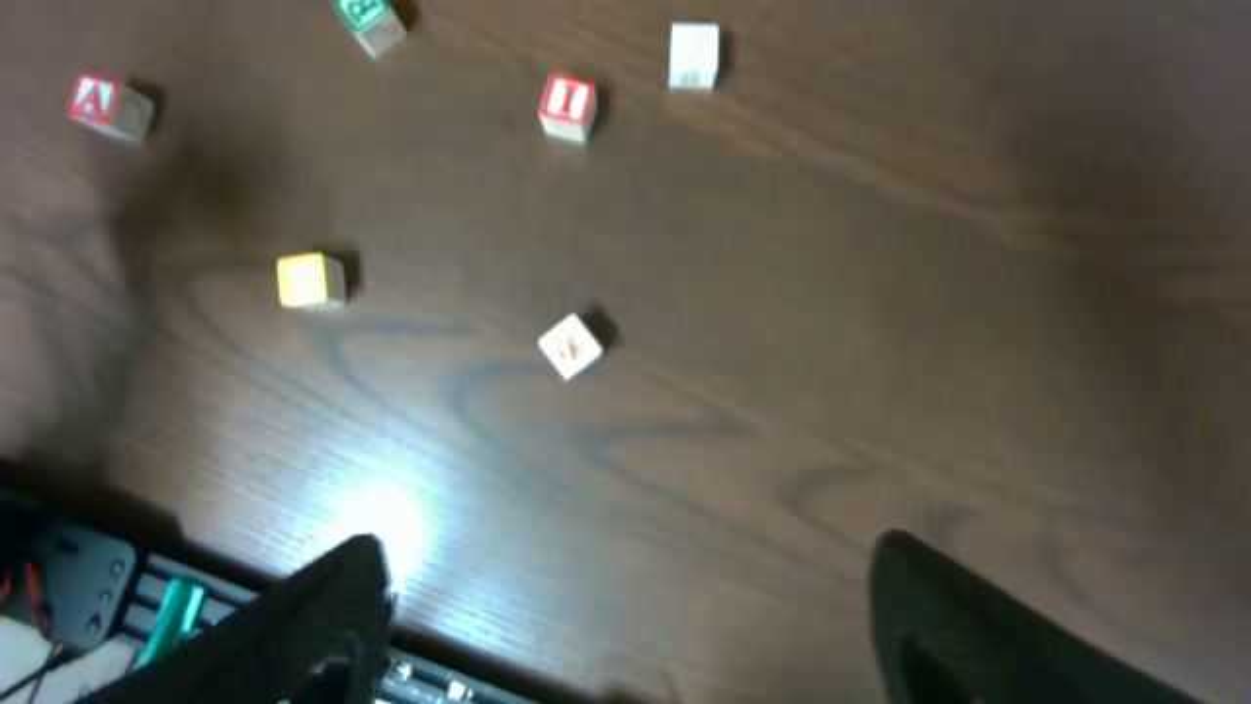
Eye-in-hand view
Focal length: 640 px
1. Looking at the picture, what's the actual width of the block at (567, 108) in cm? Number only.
3.4
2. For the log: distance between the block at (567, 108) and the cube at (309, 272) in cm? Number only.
19.6
